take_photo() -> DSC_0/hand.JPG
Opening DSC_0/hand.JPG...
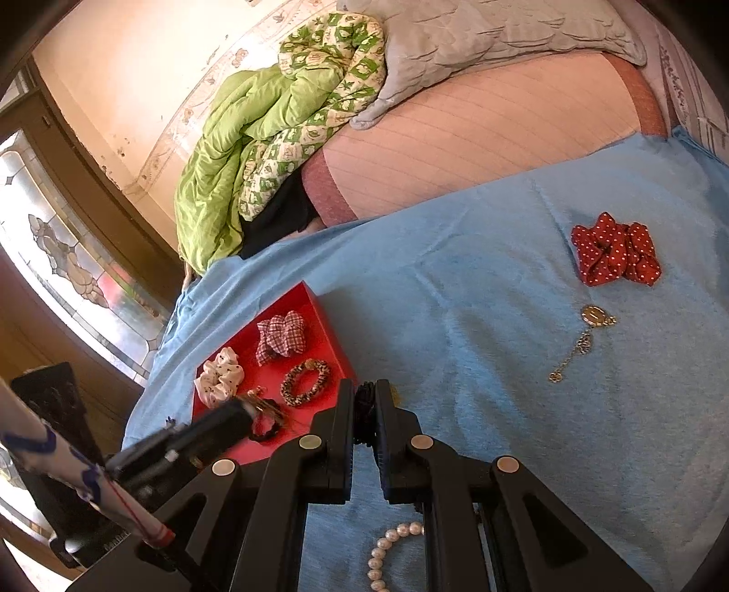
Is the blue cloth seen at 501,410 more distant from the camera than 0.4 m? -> Nope.
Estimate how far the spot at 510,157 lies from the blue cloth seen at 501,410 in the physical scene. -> Roughly 0.410 m.
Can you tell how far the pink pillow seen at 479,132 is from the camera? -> Roughly 0.361 m.
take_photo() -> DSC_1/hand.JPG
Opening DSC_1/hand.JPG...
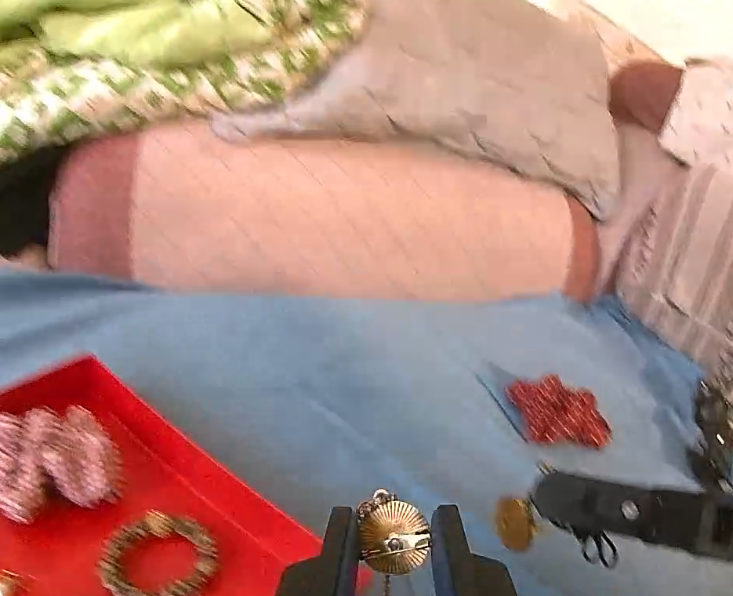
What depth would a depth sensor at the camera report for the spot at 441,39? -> Roughly 0.595 m.
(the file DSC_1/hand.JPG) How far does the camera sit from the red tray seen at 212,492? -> Roughly 0.243 m.
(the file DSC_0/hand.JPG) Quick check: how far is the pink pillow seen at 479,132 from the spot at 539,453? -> Roughly 0.456 m.
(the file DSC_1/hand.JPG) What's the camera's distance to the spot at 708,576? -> Roughly 0.258 m.
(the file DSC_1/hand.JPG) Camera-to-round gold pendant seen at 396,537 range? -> Roughly 0.112 m.
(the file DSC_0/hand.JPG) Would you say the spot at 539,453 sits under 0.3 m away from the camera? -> Yep.
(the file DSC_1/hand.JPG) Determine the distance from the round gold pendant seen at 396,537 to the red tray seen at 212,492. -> Roughly 0.168 m.
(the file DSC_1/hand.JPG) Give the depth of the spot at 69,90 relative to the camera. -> Roughly 0.415 m.
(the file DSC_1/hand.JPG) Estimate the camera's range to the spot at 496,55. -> Roughly 0.643 m.
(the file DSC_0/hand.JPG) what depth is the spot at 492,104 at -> Roughly 0.324 m.
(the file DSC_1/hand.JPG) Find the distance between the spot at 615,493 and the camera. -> Roughly 0.137 m.
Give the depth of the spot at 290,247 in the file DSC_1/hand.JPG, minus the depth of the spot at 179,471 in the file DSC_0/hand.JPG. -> 0.452 m.
